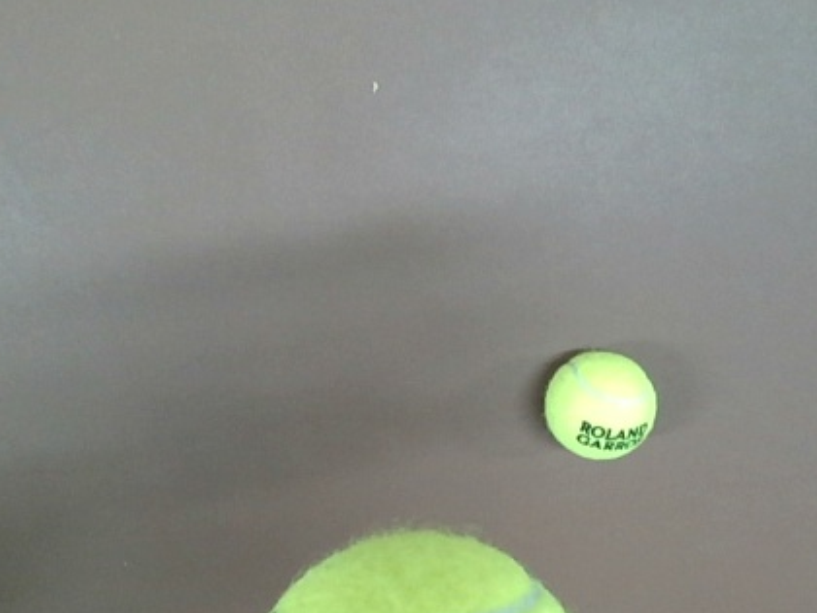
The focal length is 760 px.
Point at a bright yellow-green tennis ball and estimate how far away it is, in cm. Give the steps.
Location: (598, 397)
Opposite edges: (561, 366), (638, 443)
Apparent span = √((638 - 561)² + (443 - 366)²) = 109 px
Actual span ≈ 6.5 cm
Depth = focal length · actual span / apparent span = 760 · 6.5 / 109 = 45.3 cm
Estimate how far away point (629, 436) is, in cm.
44.6
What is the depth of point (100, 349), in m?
0.493
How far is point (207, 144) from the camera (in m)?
0.455
